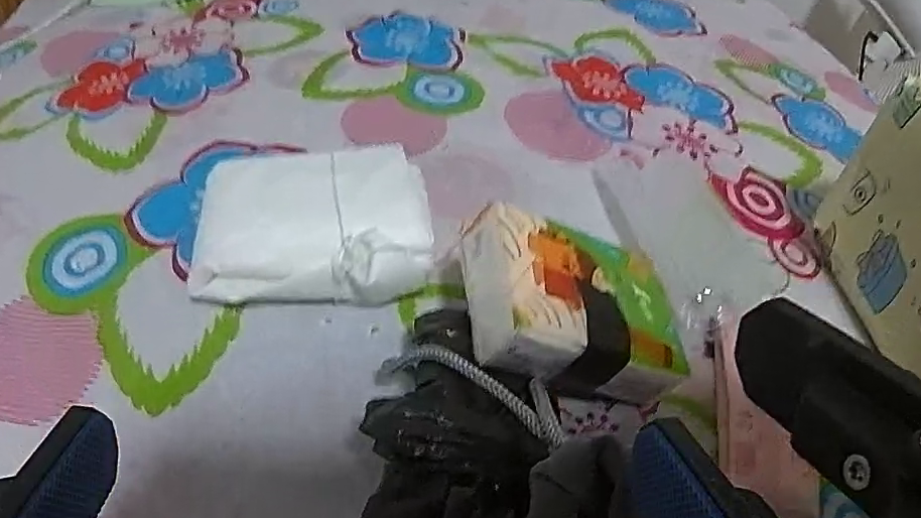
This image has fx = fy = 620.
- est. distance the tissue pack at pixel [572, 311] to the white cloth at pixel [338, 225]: 9.0 cm
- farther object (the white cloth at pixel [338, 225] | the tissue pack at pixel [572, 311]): The white cloth
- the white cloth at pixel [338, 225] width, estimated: 8.7 cm
